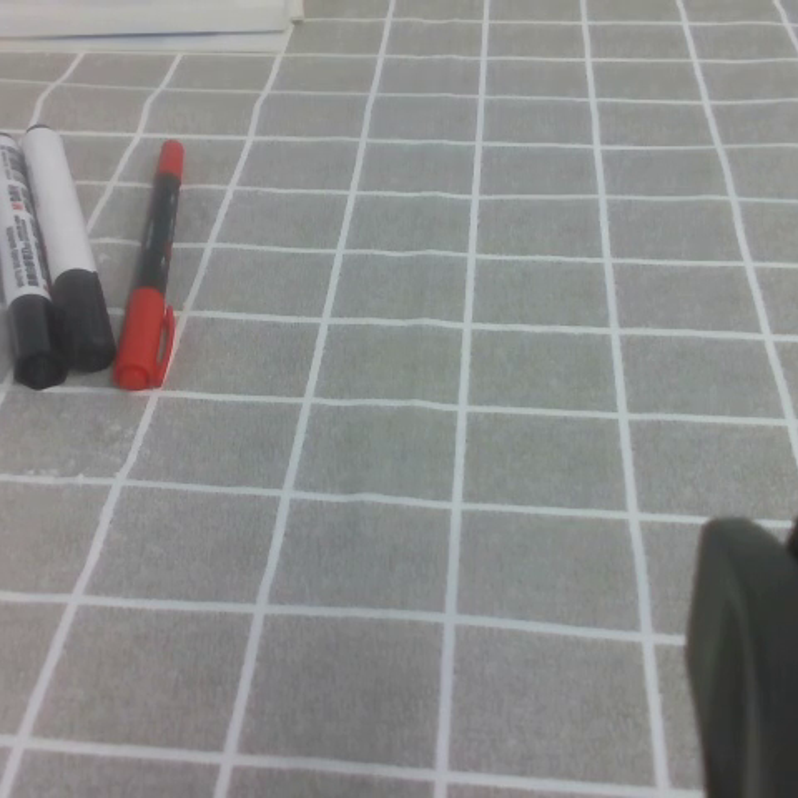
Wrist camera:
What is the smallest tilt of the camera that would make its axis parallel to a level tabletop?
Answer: around 44°
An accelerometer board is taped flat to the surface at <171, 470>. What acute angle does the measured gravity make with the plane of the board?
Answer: around 90°
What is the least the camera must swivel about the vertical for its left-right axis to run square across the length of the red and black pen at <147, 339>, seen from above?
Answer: around 2°
